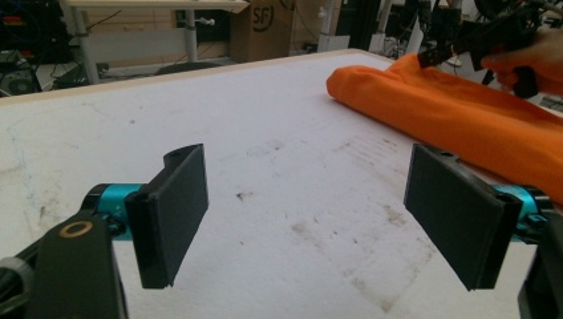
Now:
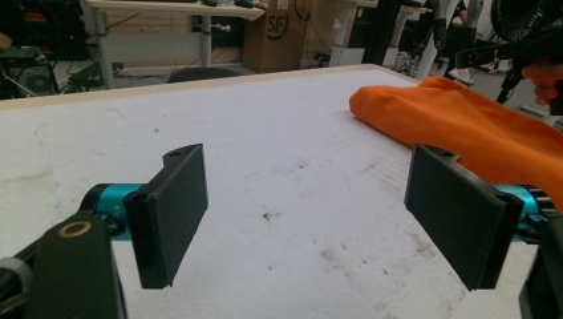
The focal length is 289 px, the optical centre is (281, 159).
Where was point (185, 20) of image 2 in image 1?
[168, 16]
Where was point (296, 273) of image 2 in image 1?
[267, 246]
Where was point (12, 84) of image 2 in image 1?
out of view
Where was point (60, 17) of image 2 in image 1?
[40, 20]
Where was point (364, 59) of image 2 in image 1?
[350, 45]
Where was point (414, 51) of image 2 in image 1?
[401, 35]
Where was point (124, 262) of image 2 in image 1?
hidden
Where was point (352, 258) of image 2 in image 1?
[323, 230]
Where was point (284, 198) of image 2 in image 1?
[259, 178]
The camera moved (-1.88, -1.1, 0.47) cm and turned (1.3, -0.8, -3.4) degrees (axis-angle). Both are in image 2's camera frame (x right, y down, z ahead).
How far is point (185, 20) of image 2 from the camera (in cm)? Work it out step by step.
Same point in image 1: (168, 16)
Lens distortion: small
Without the rotation = (168, 16) rotated by (-1.3, 0.8, 3.4) degrees = (182, 19)
Parallax in x = 182 - 185 = -3 px, too small to triangulate
Estimated depth ≈ 216.8 cm
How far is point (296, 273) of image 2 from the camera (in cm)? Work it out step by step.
Same point in image 1: (267, 246)
Lens distortion: small
Without the rotation = (267, 246) rotated by (-1.3, 0.8, 3.4) degrees = (266, 252)
Parallax in x = 266 - 296 = -30 px
Pixels from centre = 266 - 281 = -15 px
Depth = (focal length × move right - pixels from centre × move ahead) / parallax = (289 × (-1.88) - (-15) × 0.47) / (-30) = (-543.32 - (-7.05)) / (-30) = -536.27 / (-30) = 17.9 cm
